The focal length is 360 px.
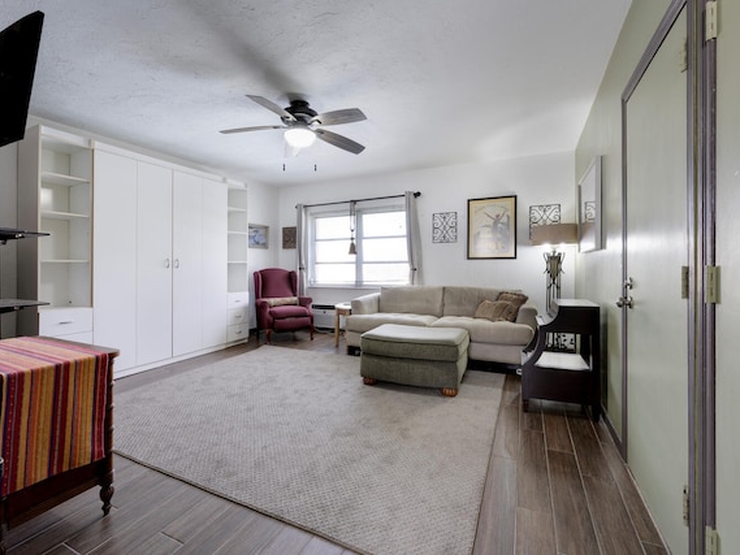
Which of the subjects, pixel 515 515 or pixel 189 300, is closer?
pixel 515 515

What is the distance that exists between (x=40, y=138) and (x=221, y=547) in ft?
11.5

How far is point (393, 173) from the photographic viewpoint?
17.6 ft

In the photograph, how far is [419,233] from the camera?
17.0 feet

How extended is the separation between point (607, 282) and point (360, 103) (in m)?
2.38

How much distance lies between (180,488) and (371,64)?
2800 mm

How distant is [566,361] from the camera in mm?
2702

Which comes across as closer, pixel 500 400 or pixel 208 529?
pixel 208 529

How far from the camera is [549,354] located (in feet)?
9.61

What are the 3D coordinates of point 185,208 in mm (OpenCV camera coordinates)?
(-2126, -794, 4130)

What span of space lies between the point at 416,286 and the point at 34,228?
4.02 meters

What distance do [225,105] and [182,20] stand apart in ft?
3.51

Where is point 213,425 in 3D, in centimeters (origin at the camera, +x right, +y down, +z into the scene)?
(-106, 101, 243)

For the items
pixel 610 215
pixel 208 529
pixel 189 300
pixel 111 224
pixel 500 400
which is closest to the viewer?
pixel 208 529

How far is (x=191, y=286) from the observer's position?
13.9 ft

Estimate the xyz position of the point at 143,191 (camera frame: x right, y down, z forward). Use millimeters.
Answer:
(-2344, -890, 3716)

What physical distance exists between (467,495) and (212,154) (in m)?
4.44

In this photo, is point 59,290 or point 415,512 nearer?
point 415,512

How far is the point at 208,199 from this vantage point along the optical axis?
4.41 meters

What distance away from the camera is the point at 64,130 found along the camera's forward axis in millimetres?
3552

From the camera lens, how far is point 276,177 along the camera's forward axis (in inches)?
220

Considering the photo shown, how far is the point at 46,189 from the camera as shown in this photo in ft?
11.1

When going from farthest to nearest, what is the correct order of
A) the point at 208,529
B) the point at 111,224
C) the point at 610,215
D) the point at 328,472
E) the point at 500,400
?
the point at 111,224 > the point at 500,400 > the point at 610,215 > the point at 328,472 > the point at 208,529
